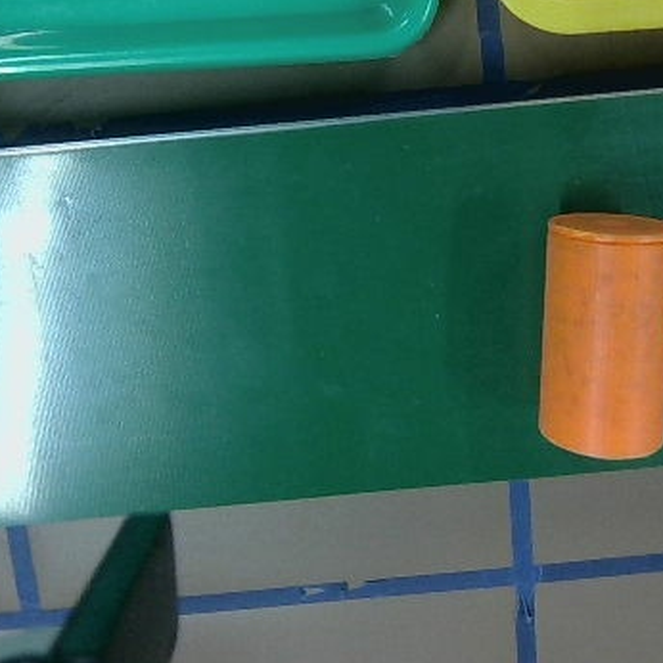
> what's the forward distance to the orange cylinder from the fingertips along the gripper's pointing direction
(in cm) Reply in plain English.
Around 15.4 centimeters forward.
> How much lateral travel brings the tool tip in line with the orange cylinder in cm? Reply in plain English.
Probably 7.0 centimeters to the right.
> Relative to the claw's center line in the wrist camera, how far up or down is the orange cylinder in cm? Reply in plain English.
About 2.1 centimeters up.
